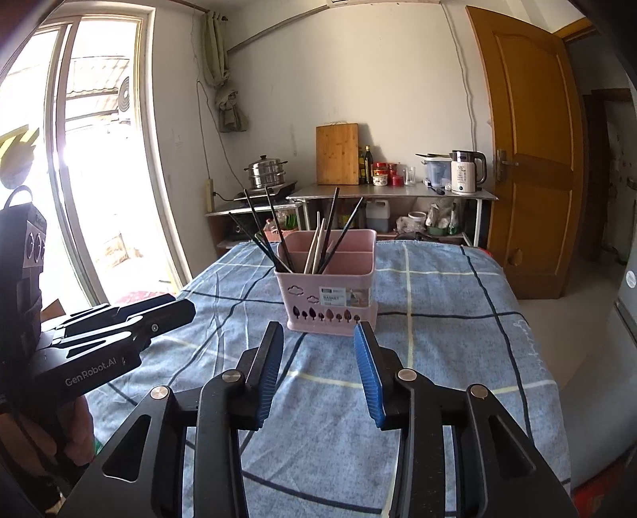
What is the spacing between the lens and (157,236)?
4.579ft

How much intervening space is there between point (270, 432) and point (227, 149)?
1.969 meters

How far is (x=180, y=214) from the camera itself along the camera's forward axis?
4.589ft

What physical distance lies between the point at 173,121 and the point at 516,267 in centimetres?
243.0

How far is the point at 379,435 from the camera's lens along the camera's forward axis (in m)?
0.216

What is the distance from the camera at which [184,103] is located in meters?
1.203

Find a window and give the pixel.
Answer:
(80, 159)

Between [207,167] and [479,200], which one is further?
[207,167]

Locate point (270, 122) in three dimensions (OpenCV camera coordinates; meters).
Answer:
(-0.362, -1.119, 1.640)

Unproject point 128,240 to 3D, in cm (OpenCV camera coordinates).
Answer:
(-305.3, -43.2, 310.5)

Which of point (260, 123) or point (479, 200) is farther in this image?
point (260, 123)

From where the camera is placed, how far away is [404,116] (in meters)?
1.356

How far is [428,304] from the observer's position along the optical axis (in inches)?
15.94

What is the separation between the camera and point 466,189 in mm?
1062

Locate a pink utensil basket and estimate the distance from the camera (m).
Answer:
[331, 299], 0.357 m

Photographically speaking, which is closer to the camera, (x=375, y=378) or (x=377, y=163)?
(x=375, y=378)

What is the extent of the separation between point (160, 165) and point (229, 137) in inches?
28.23

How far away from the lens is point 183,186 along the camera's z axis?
137.4cm

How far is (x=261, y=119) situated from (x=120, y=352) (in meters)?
1.993
